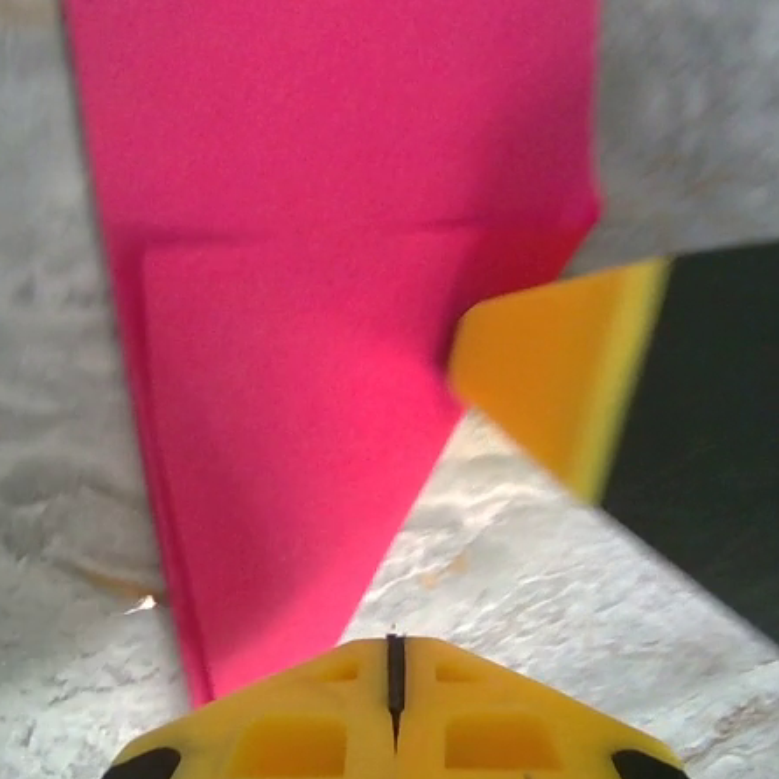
tcp to the pink paper at (324, 175) along the approach axis, how far
=> 1.7 inches
Does the pink paper at (324, 175) appear on the left or right relative to the tool tip?
=> Left
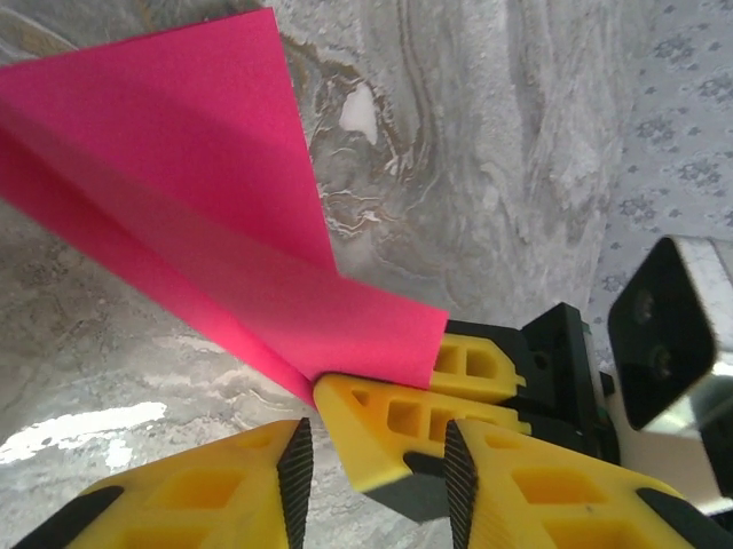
tcp to the pink paper at (166, 136) along the approach axis, how far
=> 1.3 inches
Does the pink paper at (166, 136) appear on the left or right relative to the tool tip?
=> Left
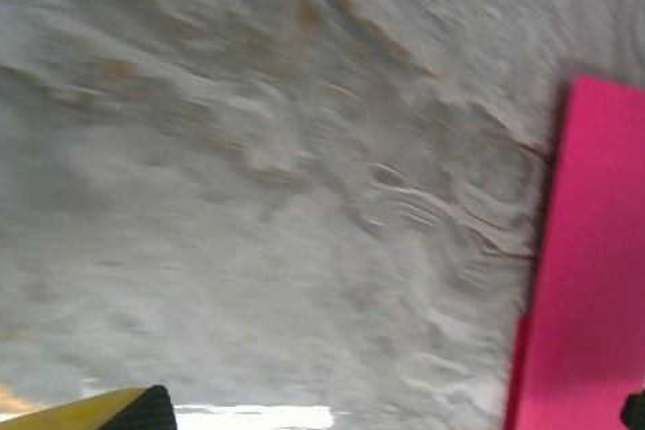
tcp to the long pink strip at (584, 339) along the approach axis, how far
=> 5.0 inches
Does the long pink strip at (584, 339) appear on the left or right relative to the tool tip?
=> Right
